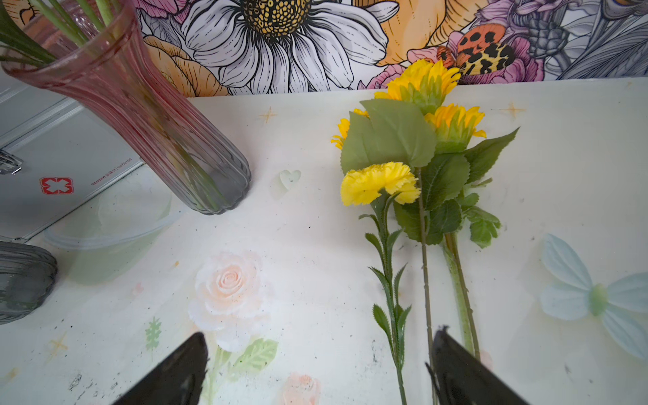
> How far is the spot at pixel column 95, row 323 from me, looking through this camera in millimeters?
around 305 millimetres
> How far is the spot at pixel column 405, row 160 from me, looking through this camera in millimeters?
around 255 millimetres
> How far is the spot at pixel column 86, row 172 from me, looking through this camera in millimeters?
around 366 millimetres
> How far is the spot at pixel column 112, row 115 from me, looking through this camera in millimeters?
around 194 millimetres
